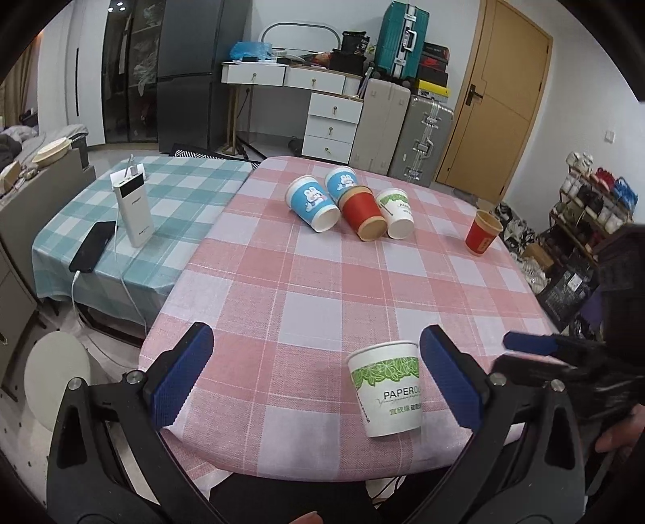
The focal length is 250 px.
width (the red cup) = 65 mm
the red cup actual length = 103 mm
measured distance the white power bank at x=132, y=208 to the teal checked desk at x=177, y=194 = 240 mm
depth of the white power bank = 397 mm
